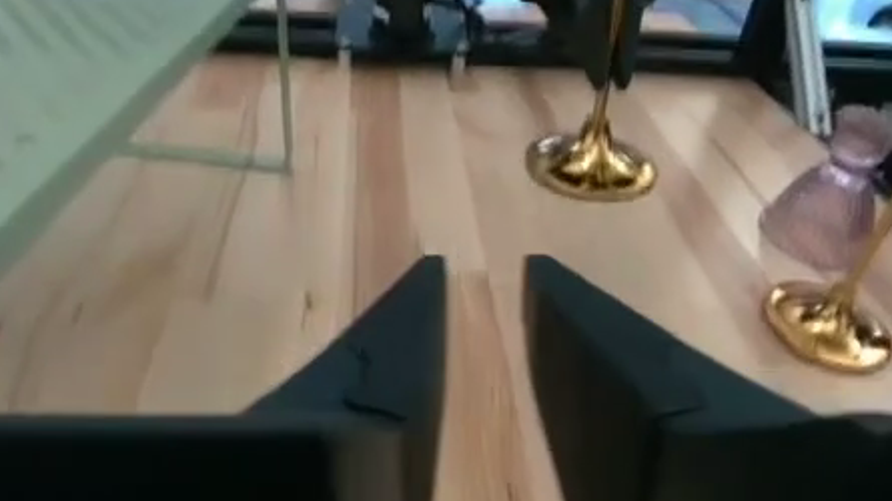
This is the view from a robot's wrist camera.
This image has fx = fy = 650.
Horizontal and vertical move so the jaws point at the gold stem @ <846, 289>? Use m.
Right by 0.221 m, then down by 0.126 m.
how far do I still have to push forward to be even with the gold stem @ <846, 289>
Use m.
Approximately 0.219 m.
